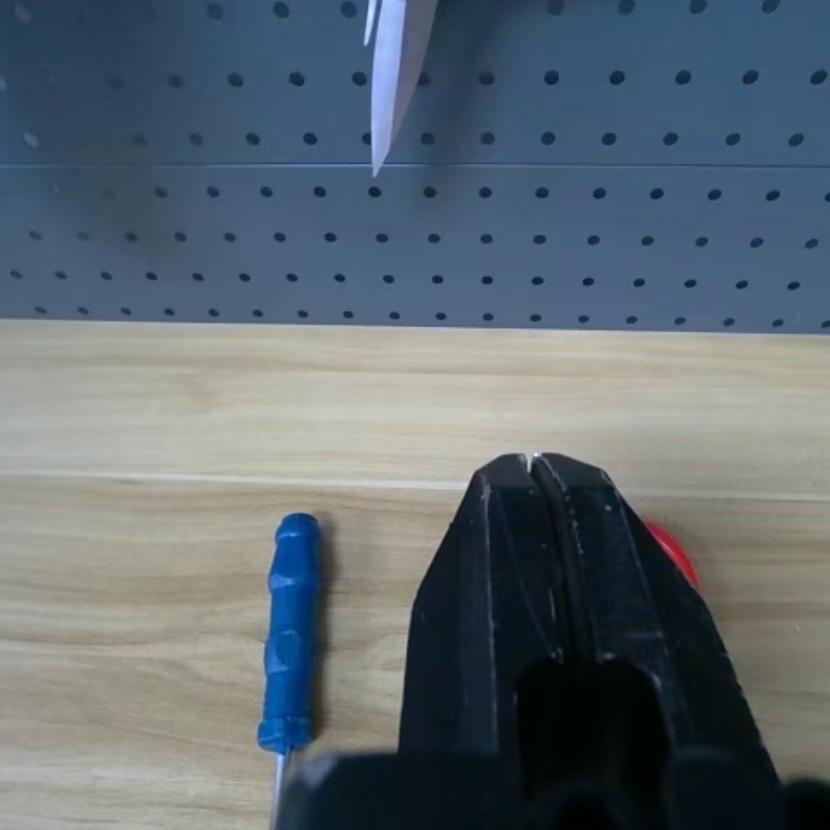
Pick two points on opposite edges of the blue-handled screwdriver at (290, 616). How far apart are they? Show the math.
Physical size ≈ 9.1 cm
Edge pixels: (282, 784), (295, 515)
Size in the image = √((295 - 282)² + (784 - 515)²) = 269 px
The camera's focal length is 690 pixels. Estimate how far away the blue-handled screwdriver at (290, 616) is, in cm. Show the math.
Depth = focal length · physical size / size in the image = 690 · 9.1 / 269 = 23.3 cm
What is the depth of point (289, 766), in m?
0.222
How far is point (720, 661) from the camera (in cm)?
6.5
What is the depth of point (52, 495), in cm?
29.3
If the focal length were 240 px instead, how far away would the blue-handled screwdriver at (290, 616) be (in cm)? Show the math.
Depth = focal length · physical size / size in the image = 240 · 9.1 / 269 = 8.1 cm
